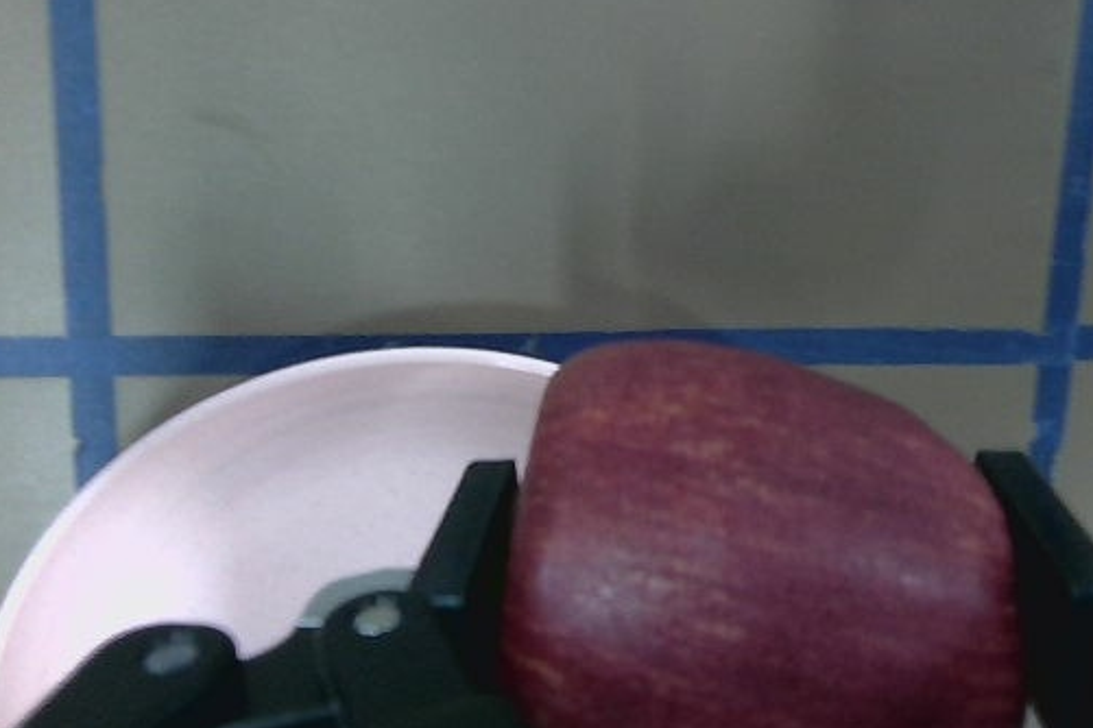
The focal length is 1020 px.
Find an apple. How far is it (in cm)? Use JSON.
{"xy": [762, 593], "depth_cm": 12.5}
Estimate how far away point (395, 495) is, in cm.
24.9
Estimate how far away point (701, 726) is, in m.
0.12
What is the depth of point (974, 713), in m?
0.12
